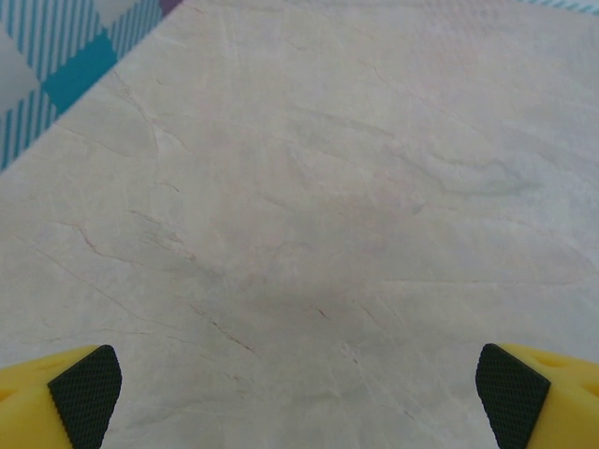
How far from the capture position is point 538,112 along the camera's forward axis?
0.269 meters

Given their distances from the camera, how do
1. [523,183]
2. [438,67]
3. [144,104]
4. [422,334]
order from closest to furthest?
[422,334] < [523,183] < [144,104] < [438,67]

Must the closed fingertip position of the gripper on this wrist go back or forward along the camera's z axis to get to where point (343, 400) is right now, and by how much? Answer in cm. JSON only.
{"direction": "forward", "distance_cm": 7.4}

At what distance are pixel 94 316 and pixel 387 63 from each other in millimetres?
276

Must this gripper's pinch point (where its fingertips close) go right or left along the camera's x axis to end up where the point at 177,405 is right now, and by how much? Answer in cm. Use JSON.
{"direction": "left", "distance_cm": 5.4}

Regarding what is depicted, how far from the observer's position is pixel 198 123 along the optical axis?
26.0 centimetres

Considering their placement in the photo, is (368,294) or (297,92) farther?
(297,92)

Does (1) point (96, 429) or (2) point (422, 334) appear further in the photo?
(2) point (422, 334)

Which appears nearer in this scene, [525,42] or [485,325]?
[485,325]

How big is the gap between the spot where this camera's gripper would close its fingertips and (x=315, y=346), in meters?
0.090

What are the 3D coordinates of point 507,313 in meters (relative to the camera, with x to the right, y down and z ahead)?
(0.110, 0.046, 0.189)

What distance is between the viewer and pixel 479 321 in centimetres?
18.6

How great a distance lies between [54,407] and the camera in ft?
0.230

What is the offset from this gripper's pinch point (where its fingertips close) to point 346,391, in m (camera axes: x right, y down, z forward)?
(0.023, 0.041, 0.076)

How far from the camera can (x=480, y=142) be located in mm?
253

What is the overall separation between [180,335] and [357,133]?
17.3 cm

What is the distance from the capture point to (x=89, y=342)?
179 mm

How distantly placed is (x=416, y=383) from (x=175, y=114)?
23.0cm

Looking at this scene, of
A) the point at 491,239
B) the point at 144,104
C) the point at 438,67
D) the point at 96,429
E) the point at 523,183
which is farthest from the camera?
the point at 438,67

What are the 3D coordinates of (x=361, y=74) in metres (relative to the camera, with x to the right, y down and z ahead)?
(0.054, -0.120, 0.291)

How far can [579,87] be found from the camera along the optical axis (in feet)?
0.934

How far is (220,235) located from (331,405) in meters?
0.107

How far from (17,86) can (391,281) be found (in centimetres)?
31.5

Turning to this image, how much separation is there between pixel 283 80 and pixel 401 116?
9.5 cm

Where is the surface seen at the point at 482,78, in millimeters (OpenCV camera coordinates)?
(150, -117, 290)

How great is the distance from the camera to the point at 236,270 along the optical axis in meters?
0.201

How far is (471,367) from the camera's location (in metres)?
0.174
